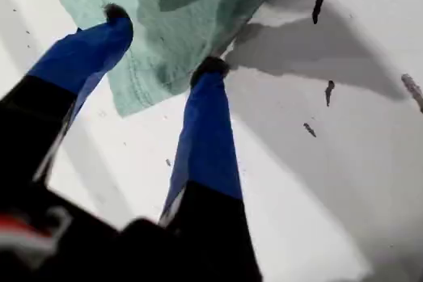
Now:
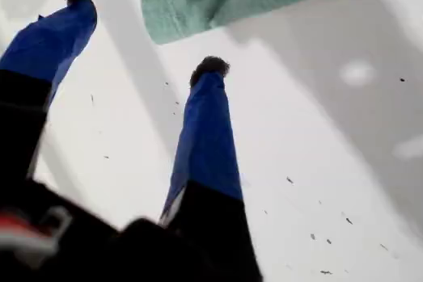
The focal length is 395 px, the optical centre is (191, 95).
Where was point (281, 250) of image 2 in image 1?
[148, 182]
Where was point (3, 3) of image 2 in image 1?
out of view
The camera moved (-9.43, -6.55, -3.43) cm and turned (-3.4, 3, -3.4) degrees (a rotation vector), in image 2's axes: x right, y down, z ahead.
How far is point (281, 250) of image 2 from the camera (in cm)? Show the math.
Same point in image 1: (148, 182)
Lens distortion: small
Without the rotation = (148, 182) rotated by (3.4, -3, 3.4) degrees = (123, 155)
Shift in x = 123 - 281 = -158 px
Pixels from centre = 123 - 191 = -68 px
Depth = (focal length × move right - pixels from centre × move ahead) / shift = (395 × (-9.43) - (-68) × (-3.43)) / (-158) = (-3724.85 - 233.24) / (-158) = -3958.09 / (-158) = 25.1 cm
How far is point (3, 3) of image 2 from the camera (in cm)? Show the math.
Same point in image 1: out of view, so can't triangulate
Depth by eye ≈ 28.7 cm
